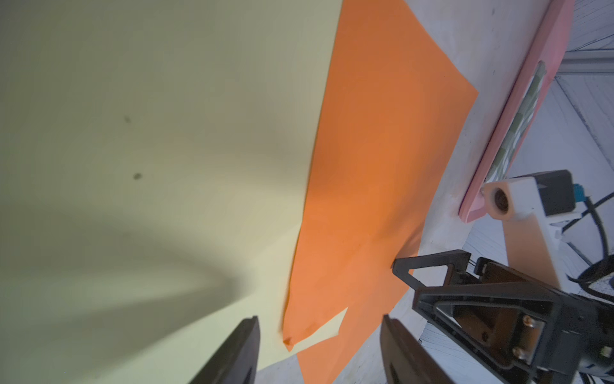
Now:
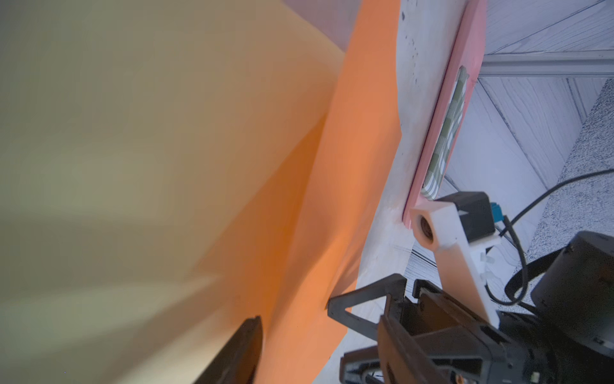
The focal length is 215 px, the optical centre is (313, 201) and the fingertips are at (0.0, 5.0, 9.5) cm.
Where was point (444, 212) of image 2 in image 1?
[522, 184]
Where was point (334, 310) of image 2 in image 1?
[398, 269]
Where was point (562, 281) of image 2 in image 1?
out of view
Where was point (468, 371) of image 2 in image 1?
[537, 312]
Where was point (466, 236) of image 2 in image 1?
[543, 208]
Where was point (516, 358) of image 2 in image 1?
[587, 314]
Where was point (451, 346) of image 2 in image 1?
[521, 291]
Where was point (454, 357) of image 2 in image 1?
[524, 299]
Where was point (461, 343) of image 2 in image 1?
[531, 290]
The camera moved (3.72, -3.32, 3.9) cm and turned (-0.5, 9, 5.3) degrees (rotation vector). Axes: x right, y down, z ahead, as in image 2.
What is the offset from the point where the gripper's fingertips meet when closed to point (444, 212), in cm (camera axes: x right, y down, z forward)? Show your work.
In image 1: (522, 184)
Lens distortion: small
Without the rotation = (522, 184) rotated by (0.5, -9, -5.3) degrees = (463, 169)
Parallax in y = 169 - 212 = -43 px
Pixels from centre = 169 - 201 = -32 px
Depth = (focal length * move down - pixels from centre * move ahead) / parallax = (215 * (-3.32) - (-32) * 3.9) / (-43) = (-713.8 - (-124.8)) / (-43) = -589 / (-43) = 13.7 cm
Right of the camera = (x - centre x) * depth / focal length = (444 - 313) * 13.7 / 215 = 8.3 cm
Down from the camera = (y - centre y) * depth / focal length = (212 - 201) * 13.7 / 215 = 0.7 cm
From the fingertips = (right, down, depth) - fingertips = (8.3, 0.7, 13.7) - (0.0, 5.0, 9.5) = (8.3, -4.3, 4.2) cm
Between the fingers? no
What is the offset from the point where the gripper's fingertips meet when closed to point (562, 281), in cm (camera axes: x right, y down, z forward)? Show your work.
In image 1: out of view, so can't triangulate
Estimated depth: about 14.7 cm
Right of the camera: about 17.1 cm
Down from the camera: about 5.1 cm
From the fingertips = (right, down, depth) - fingertips = (17.1, 5.1, 14.7) - (0.0, 5.0, 9.5) = (17.1, 0.1, 5.2) cm
Between the fingers? no
